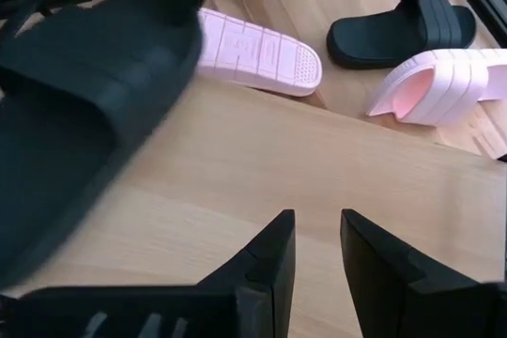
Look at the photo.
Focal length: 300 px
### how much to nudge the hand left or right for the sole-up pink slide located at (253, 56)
2.4 inches left

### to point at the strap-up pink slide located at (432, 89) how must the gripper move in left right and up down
6.1 inches right; 0.7 inches up

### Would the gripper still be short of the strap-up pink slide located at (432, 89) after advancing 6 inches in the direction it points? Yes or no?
yes

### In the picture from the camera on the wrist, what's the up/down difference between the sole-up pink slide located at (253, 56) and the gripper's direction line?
2.2 inches up

